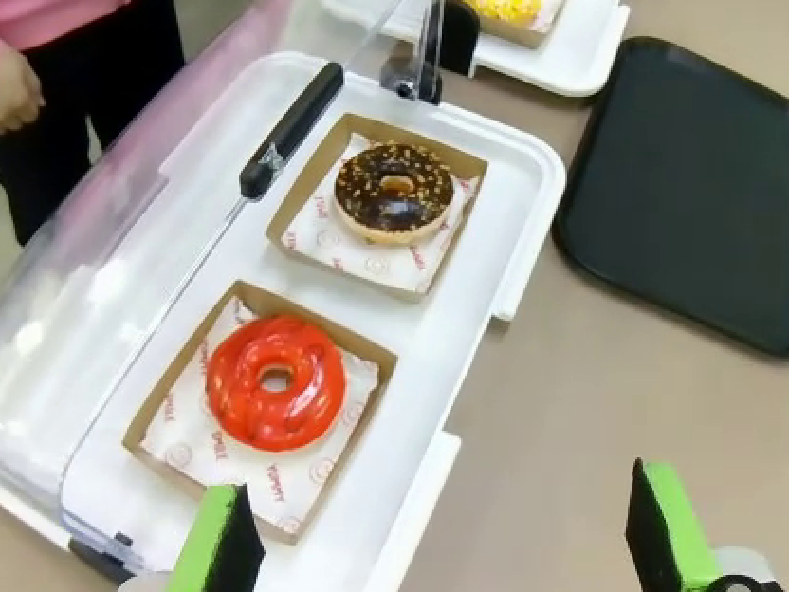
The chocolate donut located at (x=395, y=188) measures 0.090 m across.
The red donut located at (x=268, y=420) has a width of 0.089 m.
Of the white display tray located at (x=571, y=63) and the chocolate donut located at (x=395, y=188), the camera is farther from the white display tray.
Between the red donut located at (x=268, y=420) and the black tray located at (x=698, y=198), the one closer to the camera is the red donut.
